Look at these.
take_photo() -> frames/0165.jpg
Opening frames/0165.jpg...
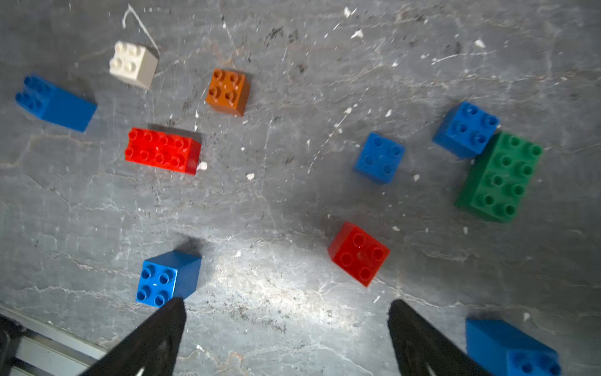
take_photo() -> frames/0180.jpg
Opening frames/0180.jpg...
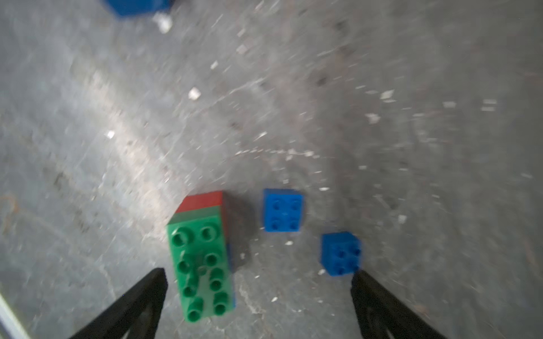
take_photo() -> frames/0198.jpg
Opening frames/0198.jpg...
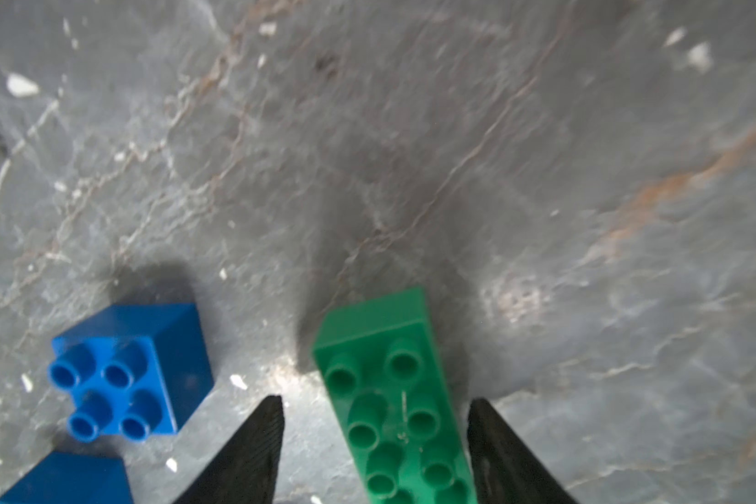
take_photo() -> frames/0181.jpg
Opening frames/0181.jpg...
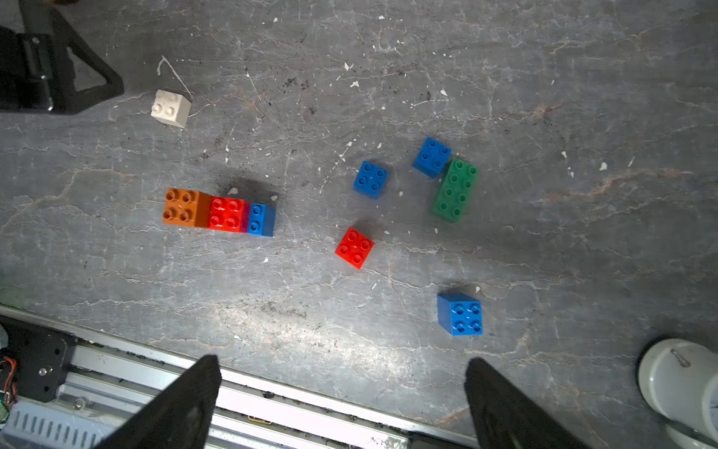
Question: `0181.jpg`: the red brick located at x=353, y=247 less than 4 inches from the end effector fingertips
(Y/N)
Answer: N

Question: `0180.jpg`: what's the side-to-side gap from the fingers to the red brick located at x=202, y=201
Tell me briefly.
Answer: Around 1.8 inches to the left.

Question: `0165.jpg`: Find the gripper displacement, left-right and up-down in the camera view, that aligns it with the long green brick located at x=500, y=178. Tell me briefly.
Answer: 6.5 inches to the right and 0.8 inches up.

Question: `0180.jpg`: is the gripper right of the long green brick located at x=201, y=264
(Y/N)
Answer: Y

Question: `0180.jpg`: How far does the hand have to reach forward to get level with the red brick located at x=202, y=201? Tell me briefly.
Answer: Looks like 2.3 inches.

